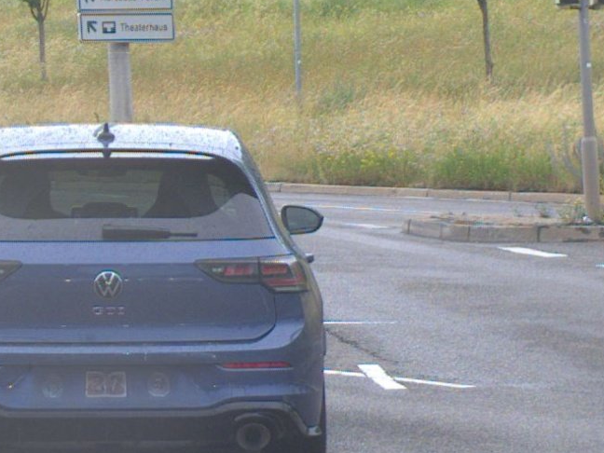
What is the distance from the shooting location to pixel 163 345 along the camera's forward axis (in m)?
11.8

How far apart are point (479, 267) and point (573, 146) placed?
59.5 feet

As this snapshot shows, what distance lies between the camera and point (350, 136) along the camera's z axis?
49.6 meters

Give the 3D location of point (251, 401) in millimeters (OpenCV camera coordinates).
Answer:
(-186, 641, 11782)

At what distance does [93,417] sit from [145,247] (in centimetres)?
66

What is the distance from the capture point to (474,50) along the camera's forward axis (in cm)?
6964

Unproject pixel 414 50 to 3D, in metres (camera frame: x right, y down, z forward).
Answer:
(2.50, -3.88, 71.31)

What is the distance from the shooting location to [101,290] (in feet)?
38.6

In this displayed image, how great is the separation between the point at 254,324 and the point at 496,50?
55638 mm

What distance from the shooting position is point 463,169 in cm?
4498

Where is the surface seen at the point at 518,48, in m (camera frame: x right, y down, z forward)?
(4.35, -3.54, 64.21)

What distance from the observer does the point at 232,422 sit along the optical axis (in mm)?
11754

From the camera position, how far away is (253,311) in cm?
1184

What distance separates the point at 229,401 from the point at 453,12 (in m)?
67.0

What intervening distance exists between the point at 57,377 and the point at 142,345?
1.10ft

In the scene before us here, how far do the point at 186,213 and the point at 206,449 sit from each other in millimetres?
888

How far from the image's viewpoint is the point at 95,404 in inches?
462

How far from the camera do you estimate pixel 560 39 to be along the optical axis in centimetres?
7045
